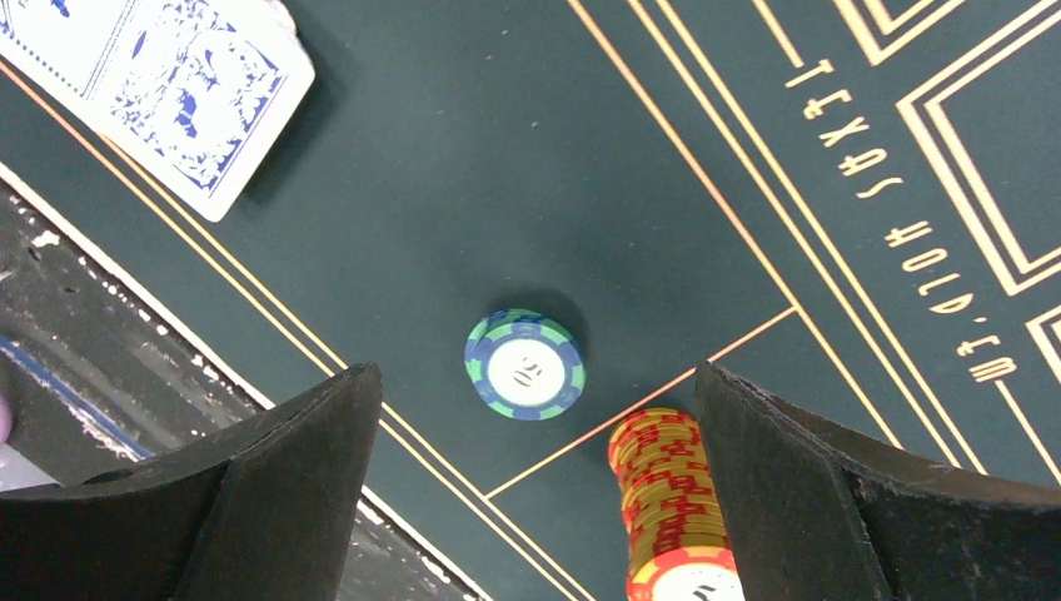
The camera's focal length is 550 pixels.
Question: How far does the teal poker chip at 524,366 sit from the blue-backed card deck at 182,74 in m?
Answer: 0.138 meters

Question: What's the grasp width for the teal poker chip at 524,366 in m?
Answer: 0.041 meters

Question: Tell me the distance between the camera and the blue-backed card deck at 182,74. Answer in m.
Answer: 0.159 meters

